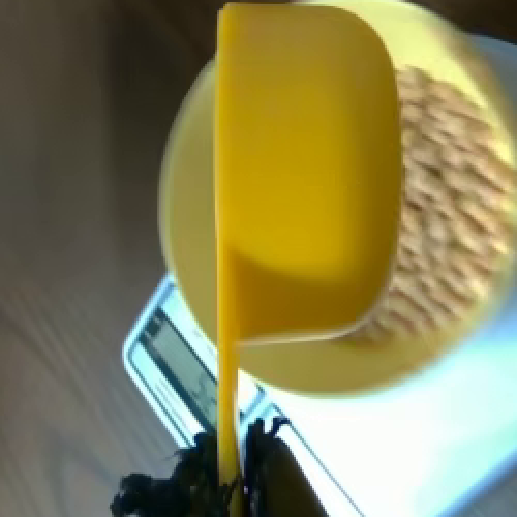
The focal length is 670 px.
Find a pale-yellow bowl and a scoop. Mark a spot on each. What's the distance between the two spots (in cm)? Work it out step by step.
Pale-yellow bowl: pixel (344, 365), depth ≈ 21.6 cm
Scoop: pixel (309, 145), depth ≈ 10.3 cm
Difference in the image plane ≈ 5.8 cm
Depth difference = 21.6 − 10.3 = 11.3 cm
Total distance = √(difference in the image plane² + depth difference²) = √(5.8² + 11.3²) = 12.7 cm
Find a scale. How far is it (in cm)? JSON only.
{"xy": [404, 449], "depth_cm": 24.2}
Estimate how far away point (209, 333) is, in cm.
22.2
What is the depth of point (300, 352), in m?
0.226
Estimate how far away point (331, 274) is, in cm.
10.2
